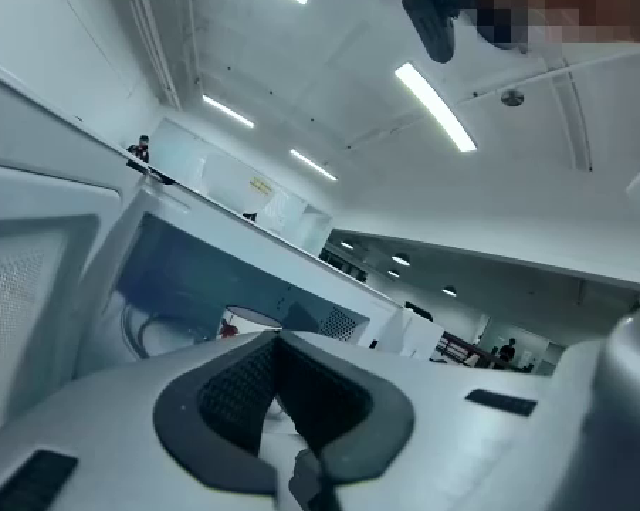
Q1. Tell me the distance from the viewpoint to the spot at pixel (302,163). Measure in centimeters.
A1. About 514.1 centimeters from the camera.

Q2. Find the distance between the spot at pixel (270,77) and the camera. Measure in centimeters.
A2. About 299.0 centimeters.

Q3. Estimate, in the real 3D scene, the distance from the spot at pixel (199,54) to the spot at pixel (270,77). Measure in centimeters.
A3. I get 164.2 centimeters.

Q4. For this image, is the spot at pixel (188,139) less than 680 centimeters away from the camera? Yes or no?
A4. yes

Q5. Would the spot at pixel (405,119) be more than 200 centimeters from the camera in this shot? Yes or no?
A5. yes

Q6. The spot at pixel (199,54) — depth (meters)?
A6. That's 2.662 meters.

